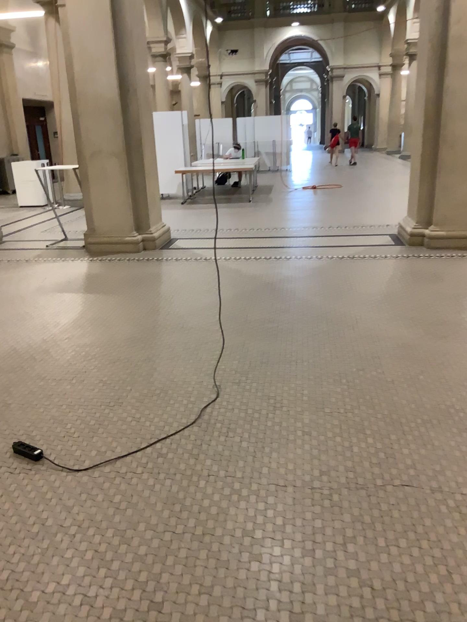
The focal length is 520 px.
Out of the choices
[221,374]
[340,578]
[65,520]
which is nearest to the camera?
[340,578]

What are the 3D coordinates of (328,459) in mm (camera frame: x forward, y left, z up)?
(2453, -452, -731)

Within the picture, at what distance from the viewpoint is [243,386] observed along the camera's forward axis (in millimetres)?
3170

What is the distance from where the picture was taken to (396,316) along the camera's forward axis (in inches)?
164

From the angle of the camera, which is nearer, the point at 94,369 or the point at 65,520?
the point at 65,520

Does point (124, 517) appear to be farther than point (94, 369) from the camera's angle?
No

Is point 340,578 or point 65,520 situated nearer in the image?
point 340,578

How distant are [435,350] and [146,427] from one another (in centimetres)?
202

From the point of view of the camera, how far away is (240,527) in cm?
206

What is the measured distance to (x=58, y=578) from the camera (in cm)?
187

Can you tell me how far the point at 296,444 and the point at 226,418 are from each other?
1.45 feet

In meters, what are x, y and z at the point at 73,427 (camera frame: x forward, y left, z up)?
(2.80, 0.86, -0.66)

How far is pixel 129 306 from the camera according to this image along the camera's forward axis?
4676 millimetres

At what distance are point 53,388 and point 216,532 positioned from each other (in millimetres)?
1631

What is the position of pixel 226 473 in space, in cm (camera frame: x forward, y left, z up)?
(238, 3, -78)

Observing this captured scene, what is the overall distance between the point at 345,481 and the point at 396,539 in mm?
368

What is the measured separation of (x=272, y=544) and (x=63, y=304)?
3.46m

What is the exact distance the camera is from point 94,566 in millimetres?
1905

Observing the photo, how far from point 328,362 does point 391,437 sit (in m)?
0.90

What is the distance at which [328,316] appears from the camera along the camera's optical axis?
13.9 ft

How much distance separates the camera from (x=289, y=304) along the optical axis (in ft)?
15.0

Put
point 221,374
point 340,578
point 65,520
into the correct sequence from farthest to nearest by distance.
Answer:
point 221,374
point 65,520
point 340,578

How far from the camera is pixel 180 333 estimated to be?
4012 mm
